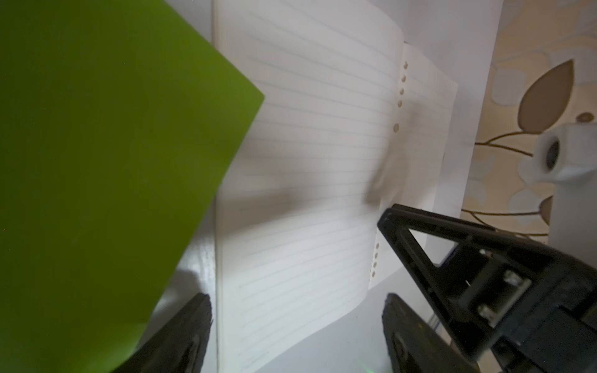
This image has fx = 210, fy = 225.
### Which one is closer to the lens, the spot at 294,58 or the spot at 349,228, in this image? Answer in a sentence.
The spot at 294,58 is nearer the lens.

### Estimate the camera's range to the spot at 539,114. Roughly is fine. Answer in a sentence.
I'd say 37 cm.

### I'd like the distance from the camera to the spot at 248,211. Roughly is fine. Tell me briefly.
11 cm.

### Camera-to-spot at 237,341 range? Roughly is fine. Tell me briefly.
12 cm or so.

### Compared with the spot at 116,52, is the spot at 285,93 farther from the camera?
yes

